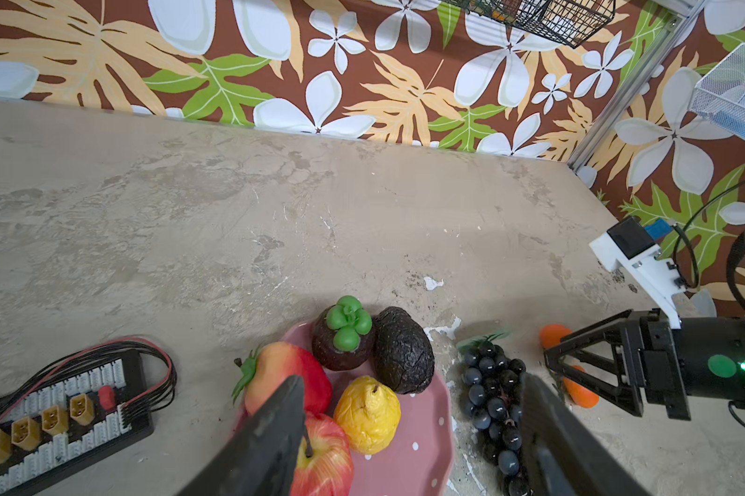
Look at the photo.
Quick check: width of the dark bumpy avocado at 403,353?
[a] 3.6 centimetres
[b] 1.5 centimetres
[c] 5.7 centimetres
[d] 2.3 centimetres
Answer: c
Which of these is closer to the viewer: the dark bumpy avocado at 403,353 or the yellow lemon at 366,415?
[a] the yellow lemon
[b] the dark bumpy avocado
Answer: a
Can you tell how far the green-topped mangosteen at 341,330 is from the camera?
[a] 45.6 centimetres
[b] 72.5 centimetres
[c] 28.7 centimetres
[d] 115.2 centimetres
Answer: c
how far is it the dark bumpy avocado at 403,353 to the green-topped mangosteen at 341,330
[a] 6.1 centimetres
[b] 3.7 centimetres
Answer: a
